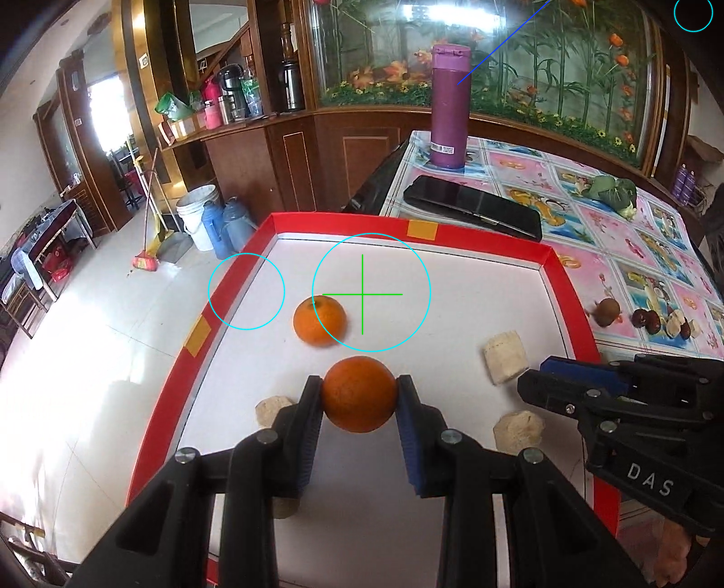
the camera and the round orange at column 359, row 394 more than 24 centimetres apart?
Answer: no
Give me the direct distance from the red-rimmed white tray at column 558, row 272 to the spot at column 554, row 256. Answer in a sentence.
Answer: distance from the red-rimmed white tray at column 558, row 272 to the spot at column 554, row 256 is roughly 1.6 centimetres
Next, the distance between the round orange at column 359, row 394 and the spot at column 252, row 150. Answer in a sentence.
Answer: The estimated distance from the spot at column 252, row 150 to the round orange at column 359, row 394 is 142.0 centimetres.
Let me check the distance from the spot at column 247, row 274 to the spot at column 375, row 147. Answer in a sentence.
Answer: Between the spot at column 247, row 274 and the spot at column 375, row 147, the distance is 121.1 centimetres.
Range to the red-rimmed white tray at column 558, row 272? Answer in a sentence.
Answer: The estimated depth of the red-rimmed white tray at column 558, row 272 from the camera is 18.8 centimetres.
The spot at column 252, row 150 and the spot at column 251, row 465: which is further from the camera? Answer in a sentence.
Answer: Between the spot at column 252, row 150 and the spot at column 251, row 465, the object deeper in the scene is the spot at column 252, row 150.
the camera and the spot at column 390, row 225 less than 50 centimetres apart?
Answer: yes
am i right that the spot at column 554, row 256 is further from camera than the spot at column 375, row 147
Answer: no
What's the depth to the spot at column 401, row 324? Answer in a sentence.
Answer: The range from the camera to the spot at column 401, row 324 is 18.1 centimetres.
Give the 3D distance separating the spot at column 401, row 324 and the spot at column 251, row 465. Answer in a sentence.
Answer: The distance separating the spot at column 401, row 324 and the spot at column 251, row 465 is roughly 13.5 centimetres.
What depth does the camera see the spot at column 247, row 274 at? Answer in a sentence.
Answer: The spot at column 247, row 274 has a depth from the camera of 20.5 centimetres.
